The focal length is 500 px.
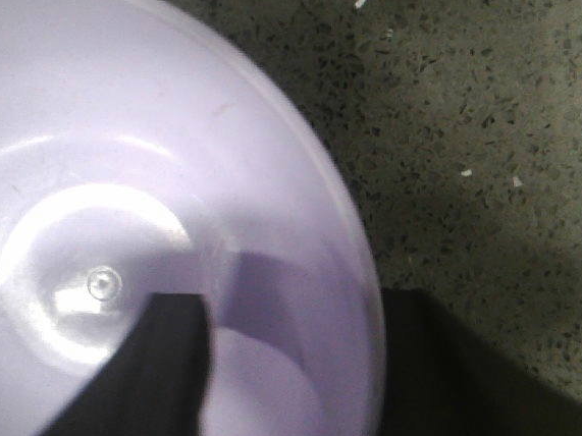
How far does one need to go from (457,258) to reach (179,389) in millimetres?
100

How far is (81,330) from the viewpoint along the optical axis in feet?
0.477

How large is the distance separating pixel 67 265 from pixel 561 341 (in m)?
0.144

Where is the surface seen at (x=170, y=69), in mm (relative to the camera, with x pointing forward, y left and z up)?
(103, 25, 31)

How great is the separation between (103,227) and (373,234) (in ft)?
0.251

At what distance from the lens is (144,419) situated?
0.069m

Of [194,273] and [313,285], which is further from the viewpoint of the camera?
[194,273]

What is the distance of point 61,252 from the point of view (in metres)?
0.142

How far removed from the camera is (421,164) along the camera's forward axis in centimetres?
14.6

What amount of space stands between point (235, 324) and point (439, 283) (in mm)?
60

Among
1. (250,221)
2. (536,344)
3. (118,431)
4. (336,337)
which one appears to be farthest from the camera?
(536,344)

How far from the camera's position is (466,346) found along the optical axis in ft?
0.276

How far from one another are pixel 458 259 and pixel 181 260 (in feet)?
0.261

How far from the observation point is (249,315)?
135 mm

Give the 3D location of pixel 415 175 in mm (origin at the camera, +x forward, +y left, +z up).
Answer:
(146, -36, 12)

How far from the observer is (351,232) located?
0.311 feet

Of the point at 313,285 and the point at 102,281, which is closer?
the point at 313,285

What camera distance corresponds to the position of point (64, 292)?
144 mm

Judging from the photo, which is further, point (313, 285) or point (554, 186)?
point (554, 186)

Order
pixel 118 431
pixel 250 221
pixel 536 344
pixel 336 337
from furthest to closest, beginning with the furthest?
pixel 536 344 > pixel 250 221 > pixel 336 337 > pixel 118 431

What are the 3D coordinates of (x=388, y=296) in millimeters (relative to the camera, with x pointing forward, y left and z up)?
(99, -19, -15)

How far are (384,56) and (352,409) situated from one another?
95 mm

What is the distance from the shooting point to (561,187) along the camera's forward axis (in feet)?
0.483
